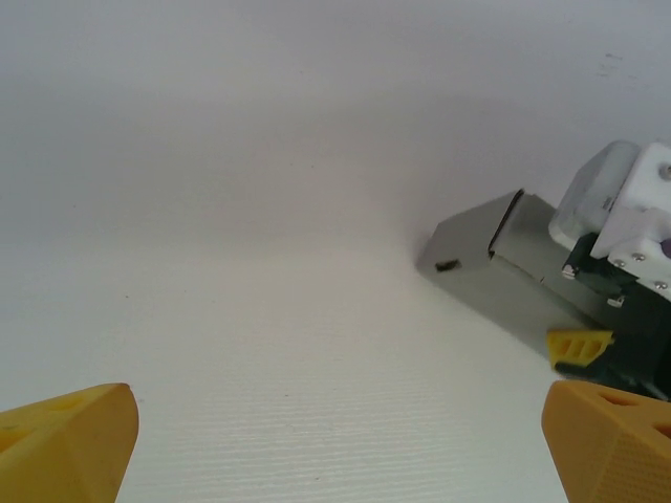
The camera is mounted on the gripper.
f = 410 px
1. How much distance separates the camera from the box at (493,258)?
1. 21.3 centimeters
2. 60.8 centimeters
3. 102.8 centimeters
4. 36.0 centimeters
1.
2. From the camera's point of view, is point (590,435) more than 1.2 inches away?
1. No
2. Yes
2.
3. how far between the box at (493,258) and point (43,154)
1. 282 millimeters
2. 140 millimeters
1.
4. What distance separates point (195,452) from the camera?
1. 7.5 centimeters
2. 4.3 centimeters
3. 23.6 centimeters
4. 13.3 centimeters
3.
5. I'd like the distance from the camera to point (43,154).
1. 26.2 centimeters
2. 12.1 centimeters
1.
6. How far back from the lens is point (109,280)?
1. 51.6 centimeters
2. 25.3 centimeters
2.
